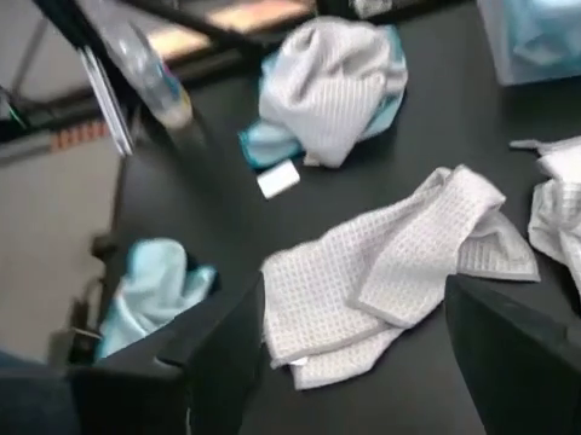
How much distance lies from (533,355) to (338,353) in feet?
1.015

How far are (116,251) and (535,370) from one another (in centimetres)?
53.3

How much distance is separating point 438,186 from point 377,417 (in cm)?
22.1

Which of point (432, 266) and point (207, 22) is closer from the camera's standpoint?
point (432, 266)

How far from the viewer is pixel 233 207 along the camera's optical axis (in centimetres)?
50.3

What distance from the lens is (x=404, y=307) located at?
1.139 feet

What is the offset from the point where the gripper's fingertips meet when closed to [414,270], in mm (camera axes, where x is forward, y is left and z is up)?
(230, -91, -27)

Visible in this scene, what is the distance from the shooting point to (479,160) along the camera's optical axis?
0.429 meters

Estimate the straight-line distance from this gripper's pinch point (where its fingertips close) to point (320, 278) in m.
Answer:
0.277

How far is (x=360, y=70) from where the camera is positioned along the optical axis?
1.567 ft

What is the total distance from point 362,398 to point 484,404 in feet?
0.955

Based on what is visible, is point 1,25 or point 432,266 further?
point 1,25

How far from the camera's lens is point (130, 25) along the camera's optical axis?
520 mm

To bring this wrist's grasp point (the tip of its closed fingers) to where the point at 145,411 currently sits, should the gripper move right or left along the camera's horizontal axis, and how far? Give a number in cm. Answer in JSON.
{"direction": "left", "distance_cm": 3.6}

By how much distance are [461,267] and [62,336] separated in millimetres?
415

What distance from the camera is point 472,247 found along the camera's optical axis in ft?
1.242

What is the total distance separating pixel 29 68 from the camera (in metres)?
2.682

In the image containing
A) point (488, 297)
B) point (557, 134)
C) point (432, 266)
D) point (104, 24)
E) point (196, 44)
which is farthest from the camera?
point (196, 44)

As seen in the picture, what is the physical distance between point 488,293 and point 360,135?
0.415 metres

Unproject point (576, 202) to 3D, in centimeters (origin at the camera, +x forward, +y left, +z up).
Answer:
(32.5, -25.4, 1.4)

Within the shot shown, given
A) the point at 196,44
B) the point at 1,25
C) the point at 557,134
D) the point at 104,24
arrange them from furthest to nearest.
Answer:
the point at 1,25 → the point at 196,44 → the point at 104,24 → the point at 557,134

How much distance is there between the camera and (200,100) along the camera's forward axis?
0.635m

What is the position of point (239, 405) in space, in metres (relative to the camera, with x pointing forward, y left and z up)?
(0.085, 0.011, -0.041)

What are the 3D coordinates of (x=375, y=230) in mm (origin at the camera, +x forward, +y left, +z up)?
(377, -84, -12)

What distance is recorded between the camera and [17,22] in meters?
3.139

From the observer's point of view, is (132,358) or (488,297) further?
(488,297)

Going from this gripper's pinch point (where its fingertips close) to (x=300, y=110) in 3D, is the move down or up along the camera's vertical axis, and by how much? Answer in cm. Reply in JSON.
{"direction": "up", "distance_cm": 14.3}
